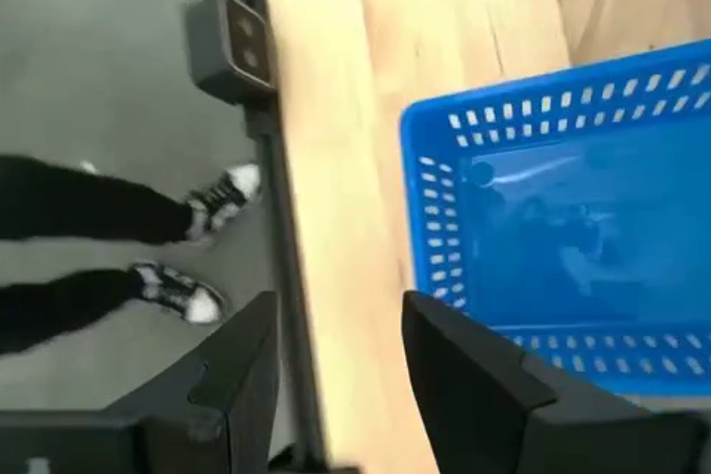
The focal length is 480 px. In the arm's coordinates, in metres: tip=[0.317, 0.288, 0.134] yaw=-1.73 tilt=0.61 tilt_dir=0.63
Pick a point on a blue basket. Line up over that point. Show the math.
Blue basket: at (594, 171)
Going straight down, the gripper lands at: (443, 283)
Offset right in the image ≈ 0.061 m
Offset up in the image ≈ 0.049 m
Image right, in the arm's axes = (cos(yaw), sin(yaw)) = (cos(-1.73), sin(-1.73)) = (-0.159, -0.987)
Image up, in the arm's axes = (-sin(yaw), cos(yaw)) = (0.987, -0.159)
Move = offset right × image right + offset up × image up = 0.061 × (-0.159, -0.987) + 0.049 × (0.987, -0.159) = (0.039, -0.068) m
Goal = tip + move = (0.317, 0.288) + (0.039, -0.068) = (0.356, 0.220) m
Length of the move = √(0.039² + (-0.068)²) = 0.078 m
Lined up before the move (within 0.02 m)? 0.078 ≥ 0.02, so no
